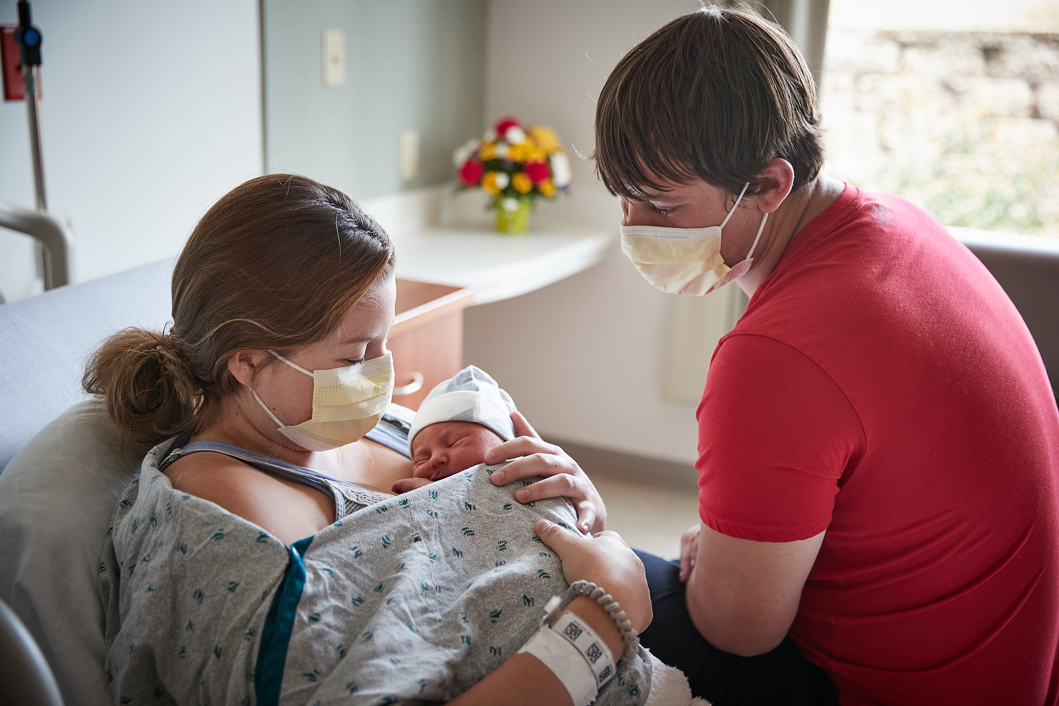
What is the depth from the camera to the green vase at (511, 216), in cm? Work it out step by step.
Opposite edges: (512, 197), (512, 235)
Actual size across the line of sight: about 12.9 cm
Size in pixels = 235 - 197 = 38 px
Focal length: about 800 px
Distance from the camera = focal length * actual size / size in pixels = 800 * 12.9 / 38 = 271.6 cm
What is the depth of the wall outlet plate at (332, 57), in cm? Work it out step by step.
Opposite edges: (333, 28), (334, 87)
Actual size across the line of sight: about 16.4 cm
Size in pixels = sqrt((334 - 333)^2 + (87 - 28)^2) = 59 px
Distance from the camera = focal length * actual size / size in pixels = 800 * 16.4 / 59 = 222.4 cm
